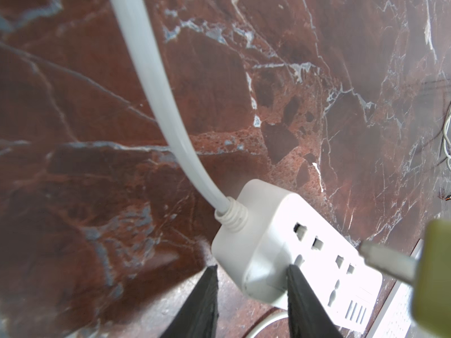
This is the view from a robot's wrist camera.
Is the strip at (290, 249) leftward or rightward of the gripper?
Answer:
right
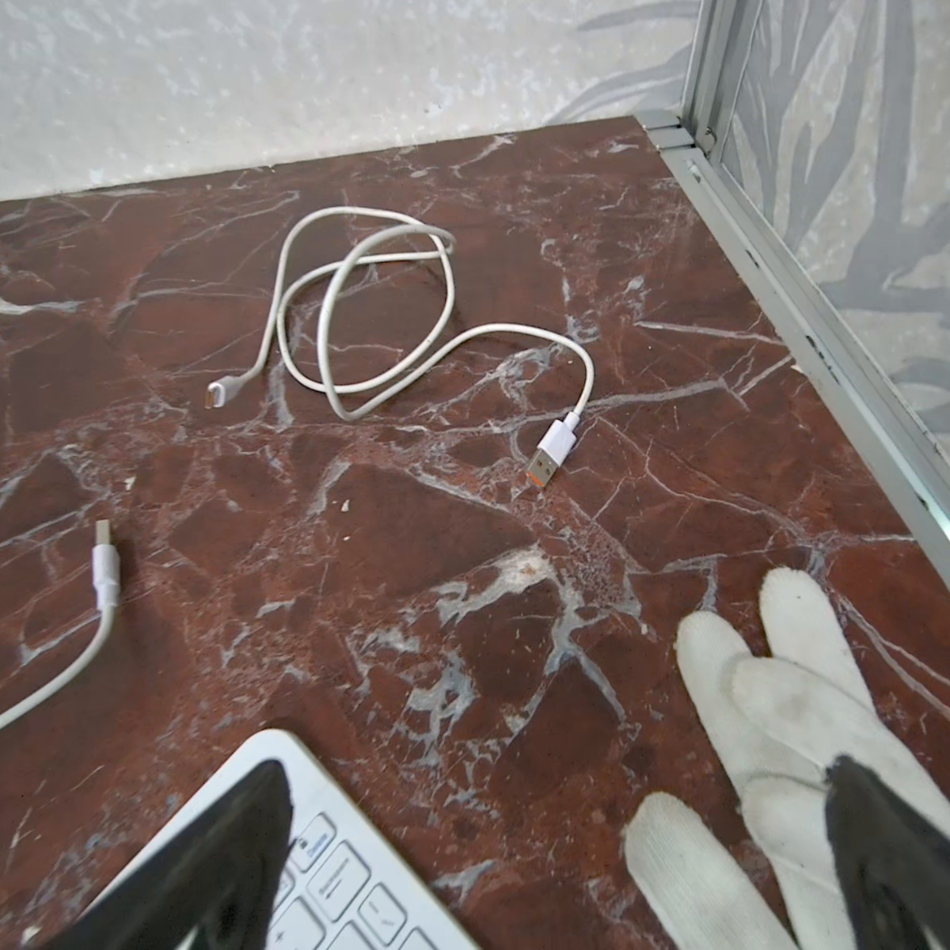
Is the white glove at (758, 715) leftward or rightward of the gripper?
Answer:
right
